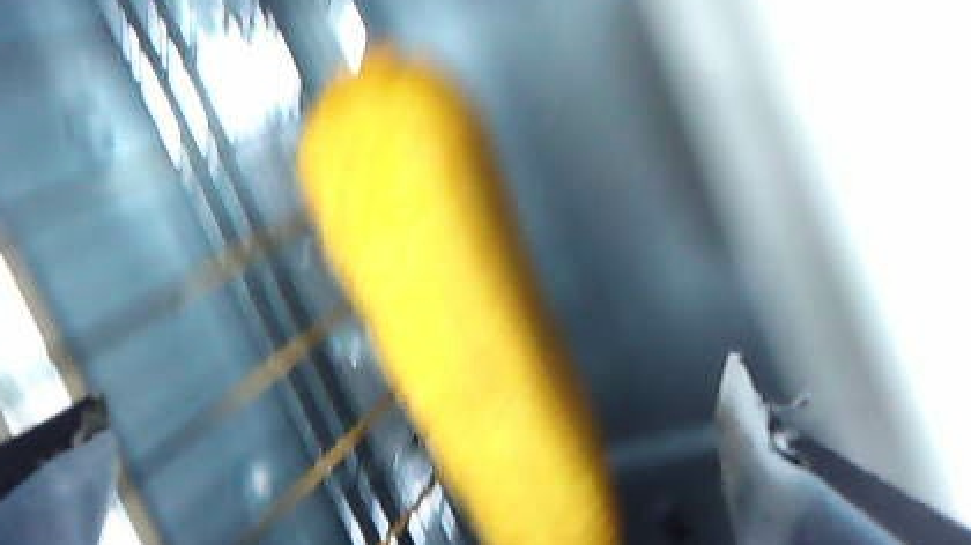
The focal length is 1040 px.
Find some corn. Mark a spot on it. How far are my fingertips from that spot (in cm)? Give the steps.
Where the fingertips would meet: pixel (424, 423), depth ≈ 13.4 cm
Corn: pixel (454, 319), depth ≈ 21.3 cm
Ahead = object depth − fingertip depth = 21.3 − 13.4 = 7.9 cm
Right of the fingertips ≈ 0.6 cm
Down from the fingertips ≈ -0.6 cm
Straight-line distance = √(ahead² + right² + down²) = √(7.9² + 0.6² + (-0.6)²) = 7.9 cm
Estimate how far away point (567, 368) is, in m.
0.229
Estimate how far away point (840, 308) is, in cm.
14.9
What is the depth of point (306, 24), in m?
0.324
